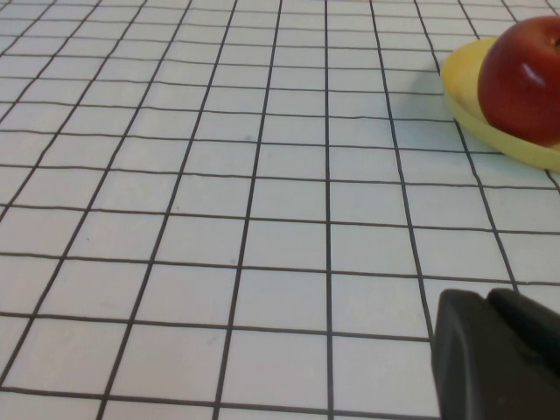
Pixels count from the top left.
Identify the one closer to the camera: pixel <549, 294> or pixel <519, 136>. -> That's pixel <549, 294>.
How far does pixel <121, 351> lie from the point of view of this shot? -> Around 25.2 cm.
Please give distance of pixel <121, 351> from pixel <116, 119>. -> The distance is about 20.8 cm.
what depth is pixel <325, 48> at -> About 48.3 cm.
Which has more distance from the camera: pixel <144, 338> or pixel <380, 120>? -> Pixel <380, 120> is further.
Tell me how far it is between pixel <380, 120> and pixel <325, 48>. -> About 12.4 cm, straight-line.
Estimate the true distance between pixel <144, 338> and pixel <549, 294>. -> ~20.5 cm
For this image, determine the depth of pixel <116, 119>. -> Close to 40.1 cm.
